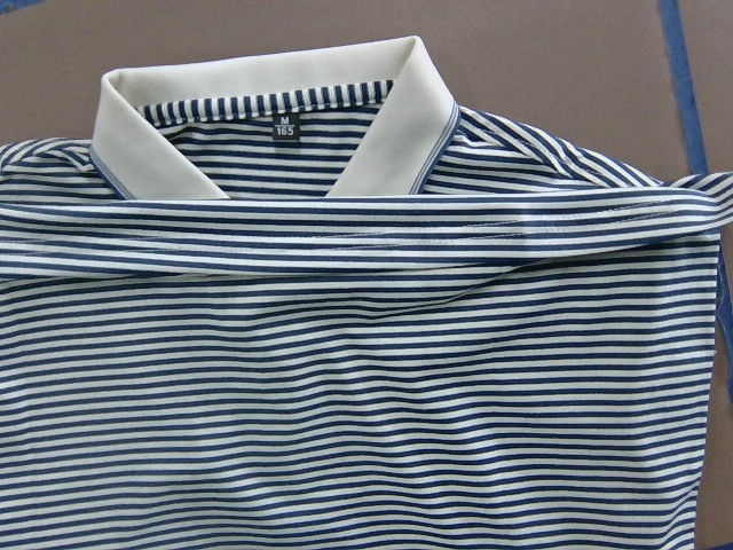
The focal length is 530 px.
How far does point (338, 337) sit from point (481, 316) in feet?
0.256

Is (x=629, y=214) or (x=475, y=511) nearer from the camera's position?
(x=629, y=214)

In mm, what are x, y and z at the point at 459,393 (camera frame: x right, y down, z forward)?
(51, 67, 293)

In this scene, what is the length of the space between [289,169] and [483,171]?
105 mm

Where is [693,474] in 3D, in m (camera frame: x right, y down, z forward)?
(0.185, 0.115, 0.300)

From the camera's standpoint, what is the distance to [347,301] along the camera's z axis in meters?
0.283

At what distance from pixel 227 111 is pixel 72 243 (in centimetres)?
10.7

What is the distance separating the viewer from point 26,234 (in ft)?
0.909

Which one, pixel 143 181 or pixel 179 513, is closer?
pixel 143 181

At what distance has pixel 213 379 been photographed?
0.293 m

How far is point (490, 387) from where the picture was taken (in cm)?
29.5

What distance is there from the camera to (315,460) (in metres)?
0.298

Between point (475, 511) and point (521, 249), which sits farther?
point (475, 511)

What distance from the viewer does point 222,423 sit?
0.295 metres

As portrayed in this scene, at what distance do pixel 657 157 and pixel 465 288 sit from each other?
0.126 m

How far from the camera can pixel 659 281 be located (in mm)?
288

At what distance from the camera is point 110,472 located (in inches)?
11.76

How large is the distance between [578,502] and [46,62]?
37.7 cm

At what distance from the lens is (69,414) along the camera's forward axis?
0.295m

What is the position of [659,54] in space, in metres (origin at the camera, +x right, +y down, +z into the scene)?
(0.153, -0.115, 0.278)

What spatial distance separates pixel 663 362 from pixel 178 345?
0.267m
